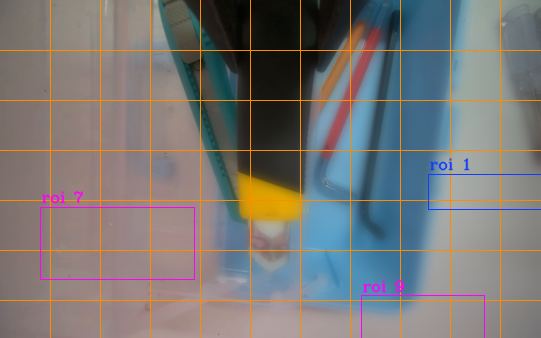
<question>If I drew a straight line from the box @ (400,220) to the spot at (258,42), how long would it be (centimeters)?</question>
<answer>17.1</answer>
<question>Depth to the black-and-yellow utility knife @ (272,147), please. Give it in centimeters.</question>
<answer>8.2</answer>
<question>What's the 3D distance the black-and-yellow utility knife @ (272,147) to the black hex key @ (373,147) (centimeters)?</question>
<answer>15.7</answer>
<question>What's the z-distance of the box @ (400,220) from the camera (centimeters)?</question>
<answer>16.7</answer>
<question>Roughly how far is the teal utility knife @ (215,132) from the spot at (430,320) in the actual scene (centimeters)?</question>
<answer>30.6</answer>
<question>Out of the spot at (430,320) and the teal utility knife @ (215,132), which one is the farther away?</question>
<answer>spot at (430,320)</answer>
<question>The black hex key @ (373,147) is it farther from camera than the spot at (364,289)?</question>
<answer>yes</answer>
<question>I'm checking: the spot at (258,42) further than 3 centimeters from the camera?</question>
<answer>yes</answer>
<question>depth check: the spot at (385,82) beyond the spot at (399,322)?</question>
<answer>no</answer>
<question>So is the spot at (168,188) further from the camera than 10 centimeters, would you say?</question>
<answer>yes</answer>
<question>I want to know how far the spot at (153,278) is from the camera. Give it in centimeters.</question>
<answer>22.8</answer>
